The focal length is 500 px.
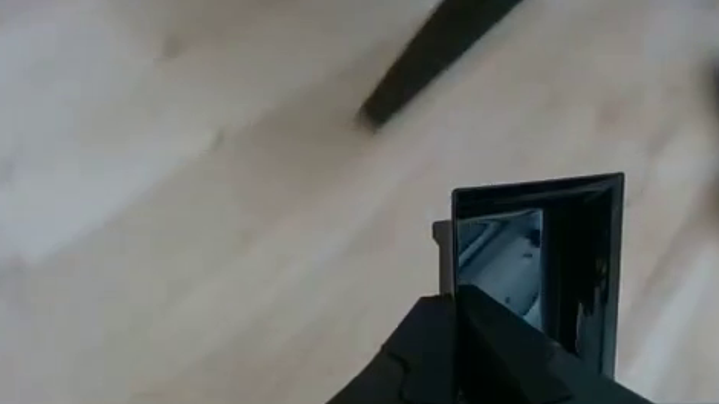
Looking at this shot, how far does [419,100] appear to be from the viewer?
292 millimetres

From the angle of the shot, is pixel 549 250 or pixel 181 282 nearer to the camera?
pixel 549 250

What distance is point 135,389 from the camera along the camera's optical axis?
0.674 ft

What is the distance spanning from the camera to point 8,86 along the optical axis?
220mm

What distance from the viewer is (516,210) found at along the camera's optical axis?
111mm

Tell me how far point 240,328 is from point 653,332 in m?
0.284

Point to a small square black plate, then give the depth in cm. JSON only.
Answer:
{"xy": [539, 267], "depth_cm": 11.7}

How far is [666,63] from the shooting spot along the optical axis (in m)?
0.421

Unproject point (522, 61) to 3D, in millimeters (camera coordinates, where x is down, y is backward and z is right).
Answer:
(-102, -356, 119)

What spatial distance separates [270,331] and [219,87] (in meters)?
0.121

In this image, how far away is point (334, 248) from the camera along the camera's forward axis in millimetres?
250

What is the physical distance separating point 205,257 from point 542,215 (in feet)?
0.527

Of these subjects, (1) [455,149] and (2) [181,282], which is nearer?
(2) [181,282]

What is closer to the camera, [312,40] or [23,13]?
[23,13]

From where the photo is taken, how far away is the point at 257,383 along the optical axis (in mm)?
221

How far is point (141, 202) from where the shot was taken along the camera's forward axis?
22.5cm

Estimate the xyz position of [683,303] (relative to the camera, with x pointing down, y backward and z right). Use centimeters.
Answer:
(7.7, -34.9, 24.4)

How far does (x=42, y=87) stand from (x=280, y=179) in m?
0.107
